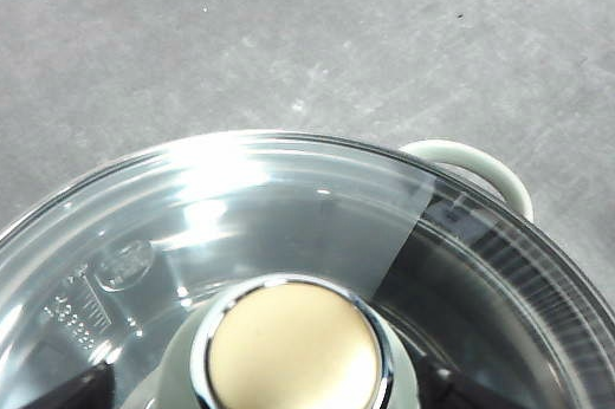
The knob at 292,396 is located 0.5 in from the end effector's fingertips.
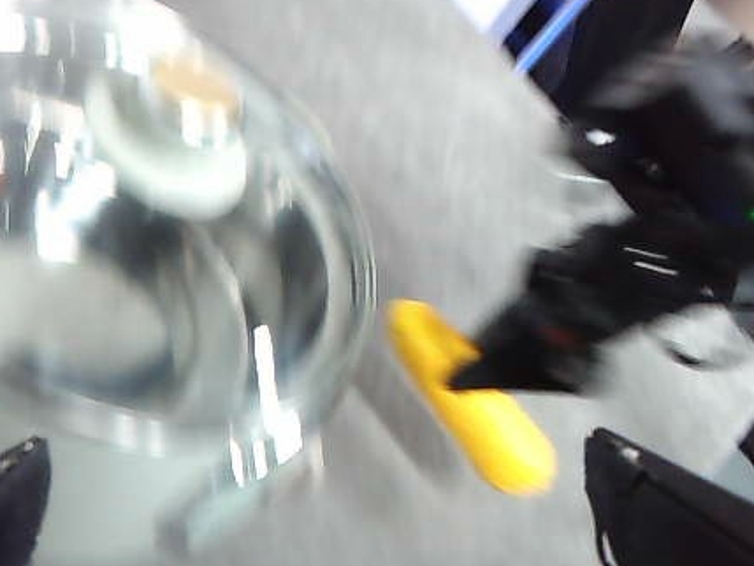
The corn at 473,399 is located 14.0 in from the end effector's fingertips.
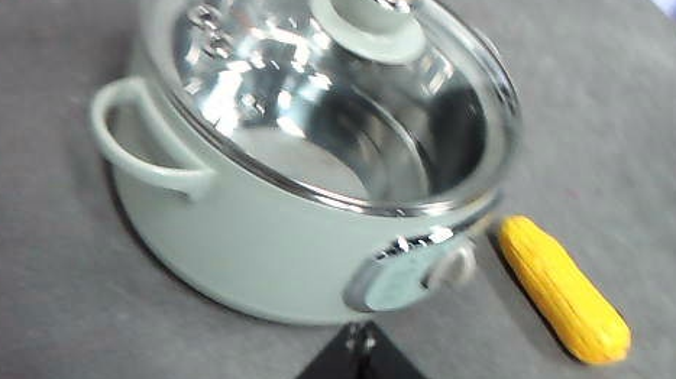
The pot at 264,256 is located 8.8 in from the end effector's fingertips.
